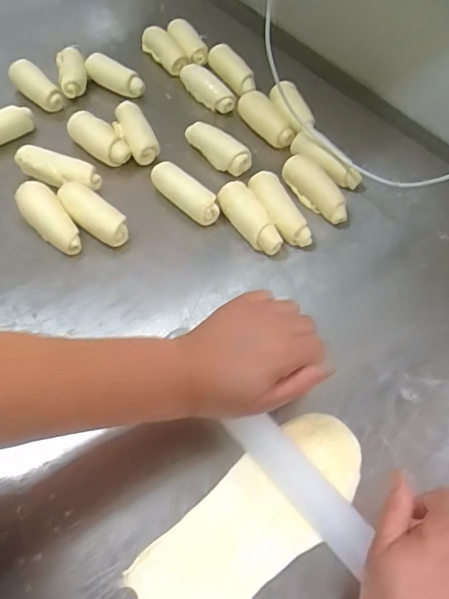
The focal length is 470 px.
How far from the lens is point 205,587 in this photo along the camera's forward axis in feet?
1.057

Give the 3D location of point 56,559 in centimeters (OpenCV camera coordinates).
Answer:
(-11.7, 18.1, 32.9)

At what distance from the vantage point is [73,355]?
281 mm

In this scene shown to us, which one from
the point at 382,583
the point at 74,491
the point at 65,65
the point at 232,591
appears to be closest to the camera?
the point at 382,583

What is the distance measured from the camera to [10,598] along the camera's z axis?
315 millimetres

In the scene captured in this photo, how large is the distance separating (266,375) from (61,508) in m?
0.181

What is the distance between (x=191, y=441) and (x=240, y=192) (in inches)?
10.70

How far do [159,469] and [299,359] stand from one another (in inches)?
5.54

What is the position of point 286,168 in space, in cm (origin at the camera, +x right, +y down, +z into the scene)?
(7.3, -15.4, 55.4)

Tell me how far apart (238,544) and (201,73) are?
56.8 centimetres

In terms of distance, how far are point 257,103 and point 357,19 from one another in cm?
18.8

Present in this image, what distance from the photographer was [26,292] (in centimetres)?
45.4

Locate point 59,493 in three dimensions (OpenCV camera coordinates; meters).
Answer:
(-0.123, 0.145, 0.353)

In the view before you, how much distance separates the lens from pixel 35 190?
487 mm

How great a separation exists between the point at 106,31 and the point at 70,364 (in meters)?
0.795

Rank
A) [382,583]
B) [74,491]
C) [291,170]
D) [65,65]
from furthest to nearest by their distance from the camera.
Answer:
[65,65] > [291,170] > [74,491] > [382,583]

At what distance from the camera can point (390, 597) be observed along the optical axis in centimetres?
26.8

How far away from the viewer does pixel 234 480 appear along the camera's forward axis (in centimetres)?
36.1

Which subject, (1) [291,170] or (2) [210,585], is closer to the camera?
(2) [210,585]

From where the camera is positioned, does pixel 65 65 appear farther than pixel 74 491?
Yes

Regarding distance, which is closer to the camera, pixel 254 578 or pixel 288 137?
pixel 254 578

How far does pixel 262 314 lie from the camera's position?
0.351m

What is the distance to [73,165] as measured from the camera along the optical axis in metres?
0.516
